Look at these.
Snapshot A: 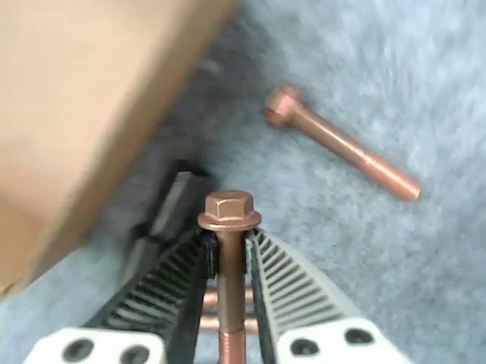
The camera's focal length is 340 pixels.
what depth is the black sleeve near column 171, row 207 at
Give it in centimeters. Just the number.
15.3

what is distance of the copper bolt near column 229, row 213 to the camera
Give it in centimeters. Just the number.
11.8

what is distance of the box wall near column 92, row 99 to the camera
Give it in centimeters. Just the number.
15.7

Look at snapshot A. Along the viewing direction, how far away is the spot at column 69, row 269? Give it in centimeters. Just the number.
18.5

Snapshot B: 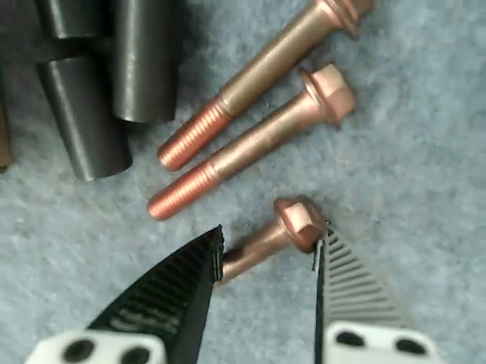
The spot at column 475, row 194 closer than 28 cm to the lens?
Yes

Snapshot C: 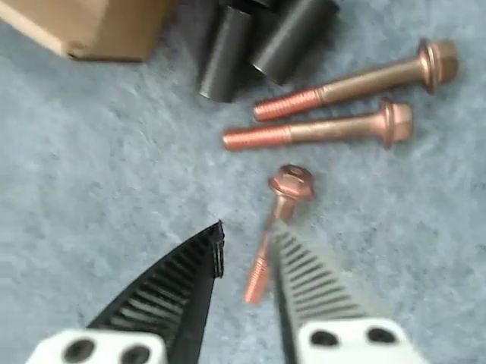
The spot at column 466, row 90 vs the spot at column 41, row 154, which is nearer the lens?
spot at column 466, row 90

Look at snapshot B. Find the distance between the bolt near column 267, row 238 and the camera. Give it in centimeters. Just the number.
11.7

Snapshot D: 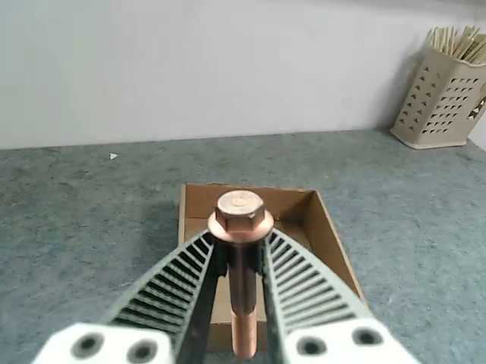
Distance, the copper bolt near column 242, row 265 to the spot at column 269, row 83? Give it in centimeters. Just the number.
43.2

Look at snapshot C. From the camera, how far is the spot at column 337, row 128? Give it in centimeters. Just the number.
13.9

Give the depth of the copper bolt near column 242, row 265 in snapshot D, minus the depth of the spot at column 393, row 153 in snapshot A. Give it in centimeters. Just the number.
-3.0

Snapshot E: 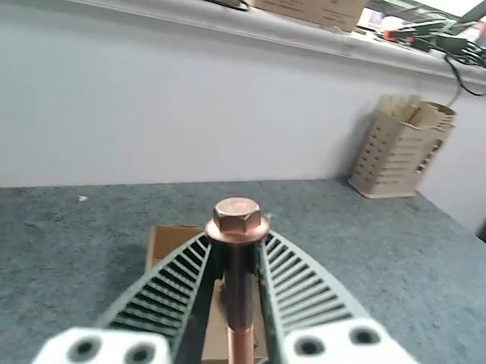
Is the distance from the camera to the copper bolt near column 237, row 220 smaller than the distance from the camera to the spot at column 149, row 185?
Yes

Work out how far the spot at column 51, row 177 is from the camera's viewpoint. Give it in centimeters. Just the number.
46.0

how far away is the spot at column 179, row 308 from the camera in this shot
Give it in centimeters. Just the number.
8.7

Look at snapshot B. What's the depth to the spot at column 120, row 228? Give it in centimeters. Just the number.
13.0

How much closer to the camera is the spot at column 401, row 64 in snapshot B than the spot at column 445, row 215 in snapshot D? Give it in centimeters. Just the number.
38.1

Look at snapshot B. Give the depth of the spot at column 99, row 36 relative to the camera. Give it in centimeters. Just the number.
9.2

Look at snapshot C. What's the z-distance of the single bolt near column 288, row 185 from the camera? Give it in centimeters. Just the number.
15.0

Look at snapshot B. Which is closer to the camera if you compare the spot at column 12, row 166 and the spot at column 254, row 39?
spot at column 254, row 39

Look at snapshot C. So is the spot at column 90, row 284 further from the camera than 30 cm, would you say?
No

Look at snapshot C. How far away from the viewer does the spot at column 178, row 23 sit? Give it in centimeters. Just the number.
14.7

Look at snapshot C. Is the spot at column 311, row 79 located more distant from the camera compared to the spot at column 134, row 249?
No

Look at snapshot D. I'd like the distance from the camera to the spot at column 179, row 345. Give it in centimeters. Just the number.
7.8

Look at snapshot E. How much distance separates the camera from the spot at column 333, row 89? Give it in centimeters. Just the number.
58.2

